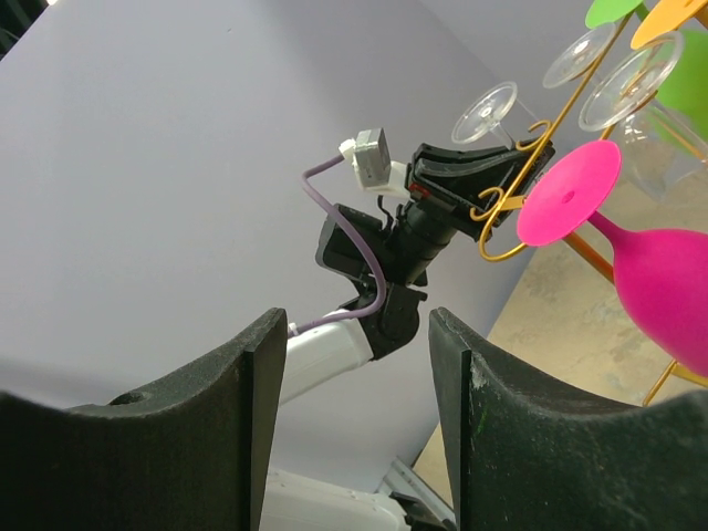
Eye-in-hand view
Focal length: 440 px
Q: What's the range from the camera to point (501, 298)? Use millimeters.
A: 886 mm
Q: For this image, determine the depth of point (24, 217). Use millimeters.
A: 663 mm
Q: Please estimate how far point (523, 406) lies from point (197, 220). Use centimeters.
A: 73.6 cm
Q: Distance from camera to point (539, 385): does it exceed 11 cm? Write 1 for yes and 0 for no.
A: 0
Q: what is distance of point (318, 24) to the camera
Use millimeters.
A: 778 mm
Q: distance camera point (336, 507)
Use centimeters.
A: 44.4 cm
